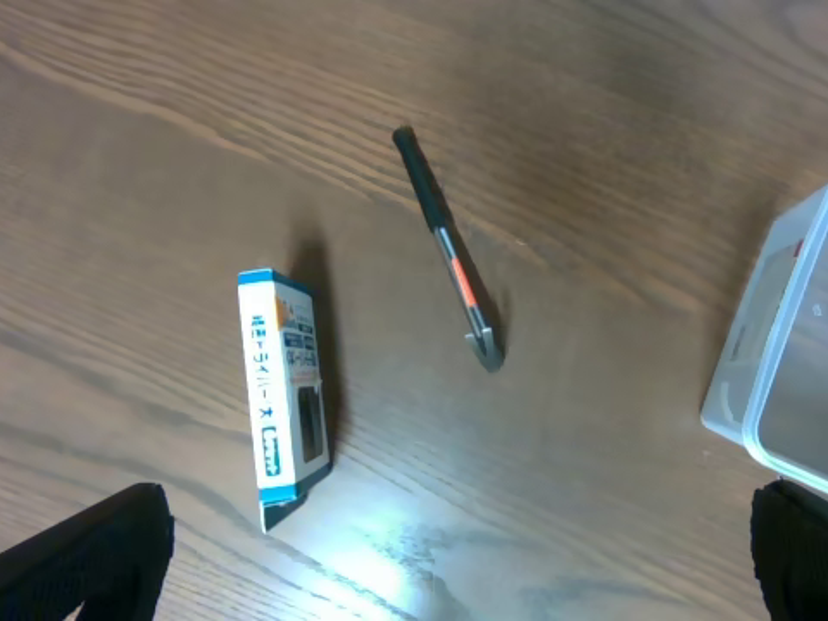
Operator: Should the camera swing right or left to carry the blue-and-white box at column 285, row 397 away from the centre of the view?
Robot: Right.
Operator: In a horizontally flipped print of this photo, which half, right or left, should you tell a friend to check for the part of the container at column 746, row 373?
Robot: Left.
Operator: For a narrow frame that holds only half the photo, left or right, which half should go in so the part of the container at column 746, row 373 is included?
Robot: Right.
